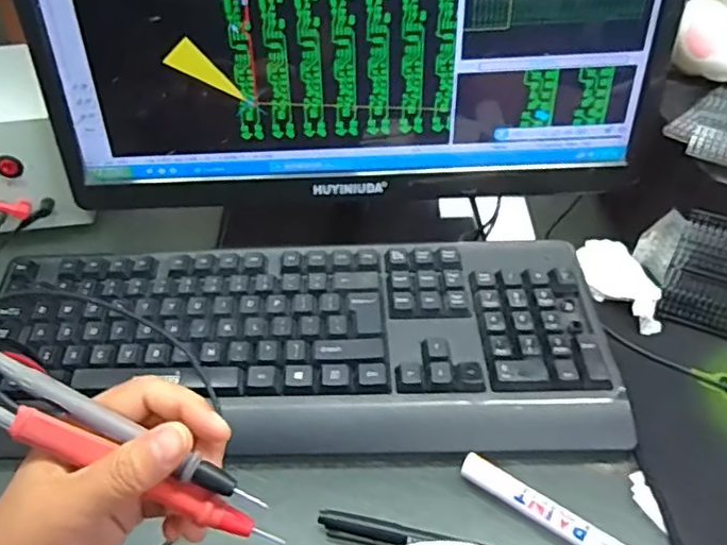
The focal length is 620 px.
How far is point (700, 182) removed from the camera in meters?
0.44

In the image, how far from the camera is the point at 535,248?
48.8 centimetres

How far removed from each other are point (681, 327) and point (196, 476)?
1.219ft

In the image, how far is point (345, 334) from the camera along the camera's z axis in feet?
1.40

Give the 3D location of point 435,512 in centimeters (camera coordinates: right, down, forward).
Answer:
(4.0, 14.1, 38.0)

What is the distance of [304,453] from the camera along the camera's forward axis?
397 mm

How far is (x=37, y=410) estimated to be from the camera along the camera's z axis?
0.859 ft

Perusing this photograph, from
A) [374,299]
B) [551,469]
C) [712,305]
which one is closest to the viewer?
[551,469]

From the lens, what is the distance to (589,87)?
0.45 m

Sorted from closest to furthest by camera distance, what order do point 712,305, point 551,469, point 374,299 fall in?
point 551,469, point 374,299, point 712,305

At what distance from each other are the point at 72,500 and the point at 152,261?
25.0cm

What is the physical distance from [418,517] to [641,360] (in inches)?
7.20

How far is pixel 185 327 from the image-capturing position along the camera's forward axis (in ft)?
1.40

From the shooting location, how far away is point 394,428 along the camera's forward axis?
15.86 inches

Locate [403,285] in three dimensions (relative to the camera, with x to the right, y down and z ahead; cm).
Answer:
(2.7, 0.8, 45.2)

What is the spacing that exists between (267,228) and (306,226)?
0.126 ft

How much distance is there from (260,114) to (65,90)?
0.463ft

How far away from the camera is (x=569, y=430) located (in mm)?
407

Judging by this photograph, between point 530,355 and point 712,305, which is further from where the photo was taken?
point 712,305

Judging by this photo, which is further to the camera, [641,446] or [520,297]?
[520,297]

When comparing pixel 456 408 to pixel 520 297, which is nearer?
pixel 456 408

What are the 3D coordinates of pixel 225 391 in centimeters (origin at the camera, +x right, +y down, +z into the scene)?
(-9.0, 7.6, 39.8)

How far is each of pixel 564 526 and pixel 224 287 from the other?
0.26m
